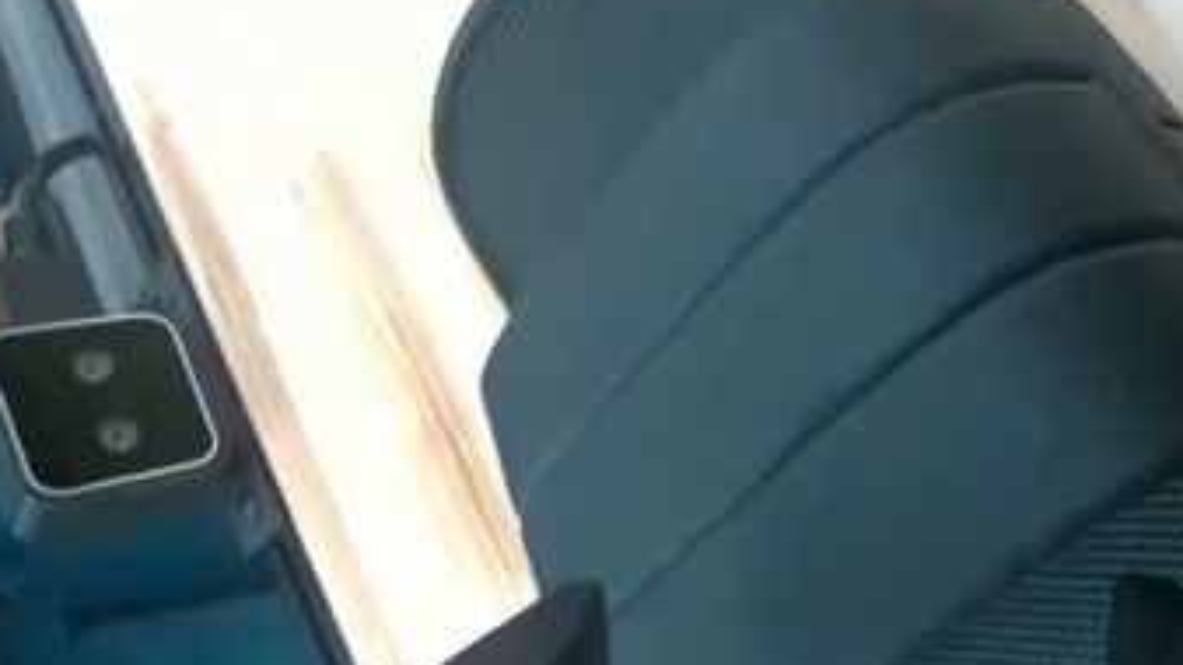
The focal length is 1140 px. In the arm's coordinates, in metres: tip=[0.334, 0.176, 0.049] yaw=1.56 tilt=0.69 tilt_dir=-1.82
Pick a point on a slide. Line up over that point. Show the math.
Slide: at (995, 519)
Spot straight below the gripper: (895, 604)
Gap right in the picture ≈ 0.009 m
Gap up in the picture ≈ 0.010 m
Picture right, in the arm's axes = (cos(yaw), sin(yaw)) = (cos(1.56), sin(1.56)) = (0.011, 1.000)
Picture up, in the arm's axes = (-sin(yaw), cos(yaw)) = (-1.000, 0.011)
Move = gap right × picture right + gap up × picture up = 0.009 × (0.011, 1.000) + 0.010 × (-1.000, 0.011) = (-0.010, 0.009) m
New position = tip + move = (0.334, 0.176) + (-0.010, 0.009) = (0.324, 0.185) m
Length of the move = √((-0.010)² + 0.009²) = 0.013 m
Lined up already (within 0.02 m)? 0.013 < 0.02, so yes
